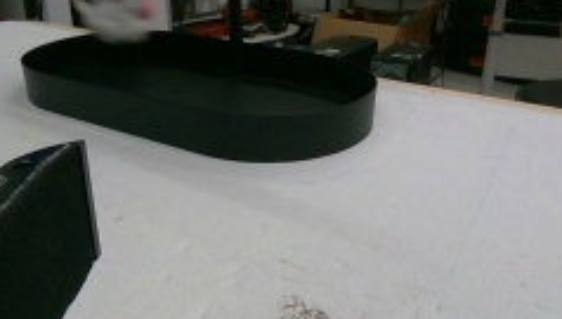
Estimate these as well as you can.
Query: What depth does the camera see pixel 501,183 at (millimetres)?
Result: Pixel 501,183 sits about 287 millimetres away.
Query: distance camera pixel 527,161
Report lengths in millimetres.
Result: I'd estimate 312 millimetres.
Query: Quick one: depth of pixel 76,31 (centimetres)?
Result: Around 64.1 centimetres.
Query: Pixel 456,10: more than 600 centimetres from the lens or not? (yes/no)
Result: no
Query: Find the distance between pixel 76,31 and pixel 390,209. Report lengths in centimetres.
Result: ~52.7 centimetres
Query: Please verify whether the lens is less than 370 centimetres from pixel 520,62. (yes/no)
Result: yes
